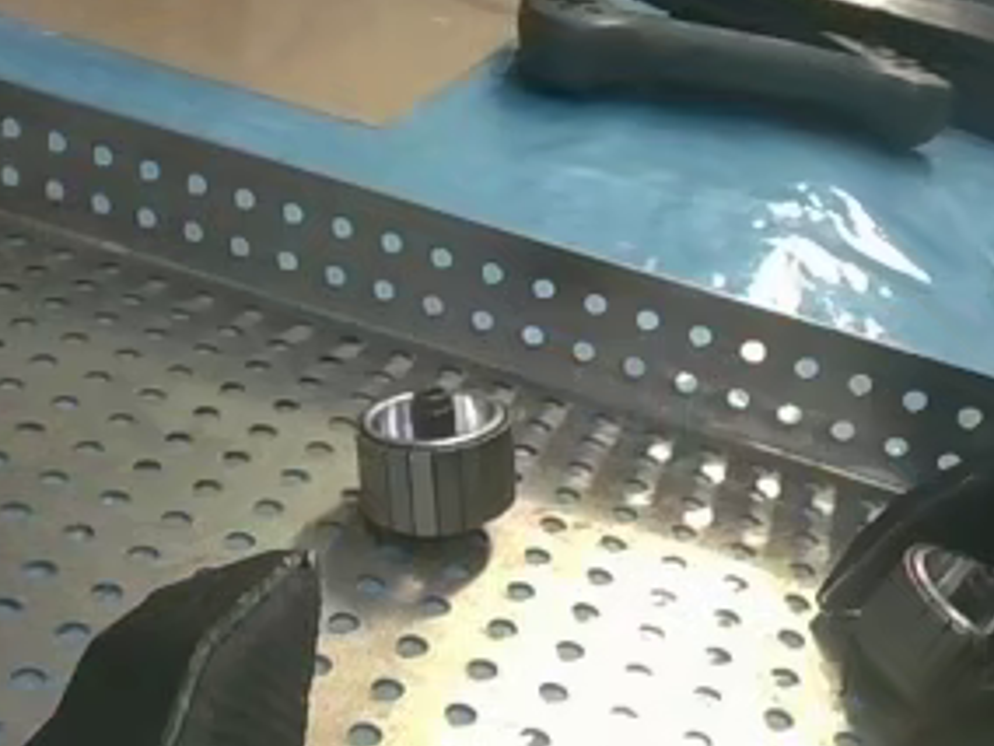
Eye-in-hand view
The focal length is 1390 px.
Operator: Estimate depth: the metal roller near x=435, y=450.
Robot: 11.6 inches or so.
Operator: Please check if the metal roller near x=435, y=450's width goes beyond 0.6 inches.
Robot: yes
